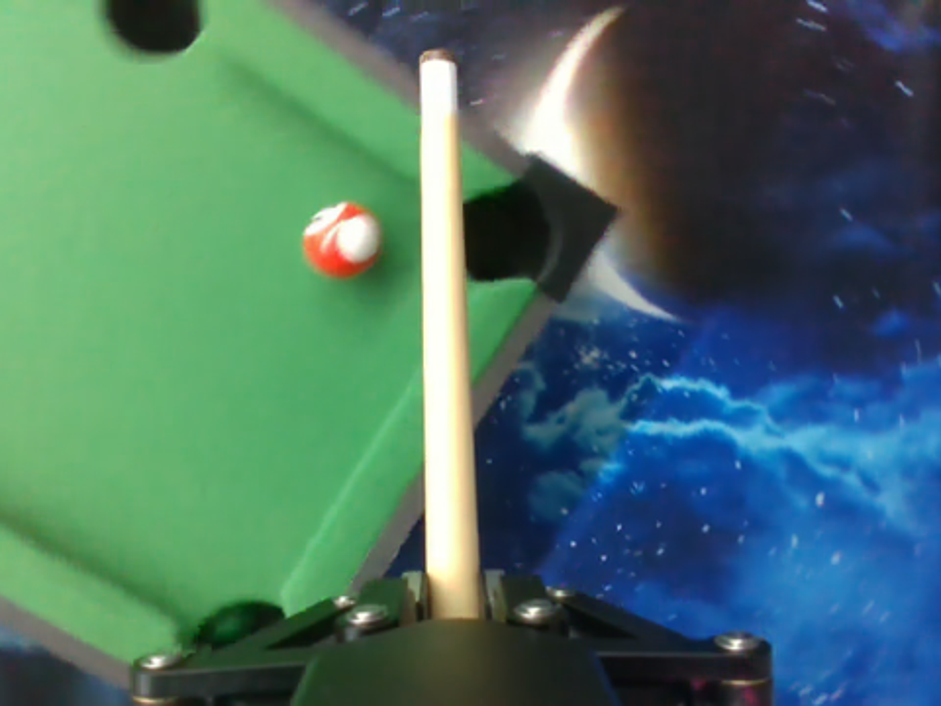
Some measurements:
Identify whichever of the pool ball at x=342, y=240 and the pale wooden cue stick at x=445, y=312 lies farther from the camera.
pool ball

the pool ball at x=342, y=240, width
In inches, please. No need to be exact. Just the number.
1

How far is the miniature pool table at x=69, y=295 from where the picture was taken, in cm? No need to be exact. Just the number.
31

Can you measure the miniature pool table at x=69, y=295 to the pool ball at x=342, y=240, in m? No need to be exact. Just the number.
0.10

